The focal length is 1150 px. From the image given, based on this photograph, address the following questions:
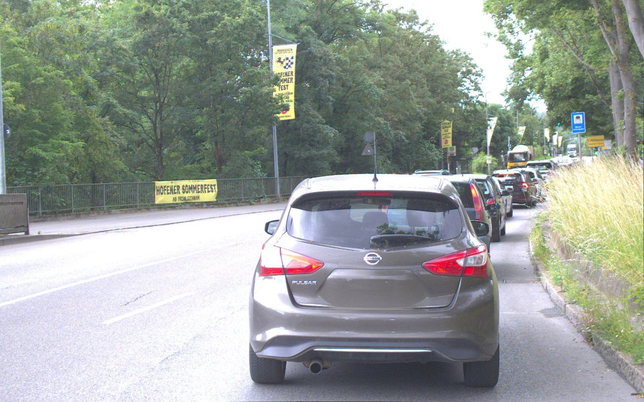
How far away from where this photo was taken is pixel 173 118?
52.1 metres

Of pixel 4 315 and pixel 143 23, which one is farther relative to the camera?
pixel 143 23

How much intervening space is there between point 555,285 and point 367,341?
787 centimetres

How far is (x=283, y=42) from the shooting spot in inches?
2467

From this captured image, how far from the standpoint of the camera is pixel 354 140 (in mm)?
66216

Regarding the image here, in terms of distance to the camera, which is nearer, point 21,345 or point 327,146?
point 21,345

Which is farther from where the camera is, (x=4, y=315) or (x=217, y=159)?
(x=217, y=159)

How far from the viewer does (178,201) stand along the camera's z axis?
153ft

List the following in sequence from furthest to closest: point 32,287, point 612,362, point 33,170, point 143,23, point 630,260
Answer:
1. point 143,23
2. point 33,170
3. point 32,287
4. point 630,260
5. point 612,362

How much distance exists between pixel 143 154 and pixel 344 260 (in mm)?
45556

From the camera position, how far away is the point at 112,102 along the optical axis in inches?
1729

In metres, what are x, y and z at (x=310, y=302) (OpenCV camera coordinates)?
(-0.06, 0.70, 7.65)

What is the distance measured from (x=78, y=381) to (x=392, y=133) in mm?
64140

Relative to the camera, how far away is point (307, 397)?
26.2ft

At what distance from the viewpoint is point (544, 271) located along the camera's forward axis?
56.9 ft

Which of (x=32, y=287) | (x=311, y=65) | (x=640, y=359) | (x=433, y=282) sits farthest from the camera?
(x=311, y=65)

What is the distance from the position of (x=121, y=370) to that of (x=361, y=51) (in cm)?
5955

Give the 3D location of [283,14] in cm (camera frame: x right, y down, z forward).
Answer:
(-187, -927, 5872)

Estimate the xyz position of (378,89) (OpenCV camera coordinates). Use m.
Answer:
(3.33, -6.10, 65.73)

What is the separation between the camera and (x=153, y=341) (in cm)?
1042

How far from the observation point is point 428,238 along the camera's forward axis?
7.74 metres

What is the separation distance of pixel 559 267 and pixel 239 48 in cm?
3890

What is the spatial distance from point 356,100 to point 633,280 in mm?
56546
